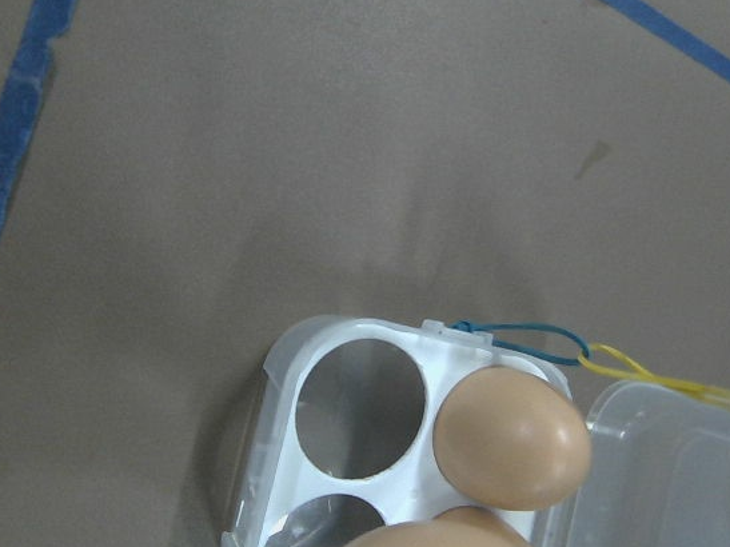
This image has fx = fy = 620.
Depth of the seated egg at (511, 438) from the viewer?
Relative to the camera, the seated egg at (511, 438) sits at a depth of 18.1 cm.
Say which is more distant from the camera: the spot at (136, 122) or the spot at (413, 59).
Ranking the spot at (136, 122) and the spot at (413, 59) by depth, the farther comes out as the spot at (413, 59).
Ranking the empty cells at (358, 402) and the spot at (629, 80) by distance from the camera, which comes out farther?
Between the empty cells at (358, 402) and the spot at (629, 80), the more distant from the lens is the spot at (629, 80).
